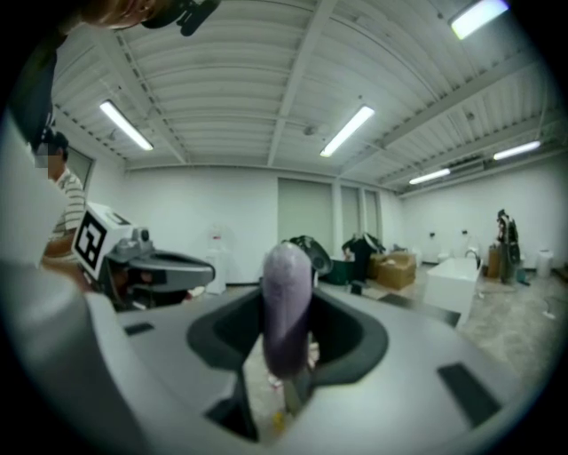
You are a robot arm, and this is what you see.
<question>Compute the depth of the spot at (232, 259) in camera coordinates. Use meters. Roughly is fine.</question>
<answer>About 2.7 m</answer>
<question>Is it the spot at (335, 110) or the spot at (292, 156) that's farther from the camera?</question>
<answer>The spot at (292, 156)</answer>
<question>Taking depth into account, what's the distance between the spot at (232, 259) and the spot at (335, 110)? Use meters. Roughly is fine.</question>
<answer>About 3.2 m</answer>
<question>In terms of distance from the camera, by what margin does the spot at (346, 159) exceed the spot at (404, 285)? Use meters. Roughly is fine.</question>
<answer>About 0.8 m</answer>
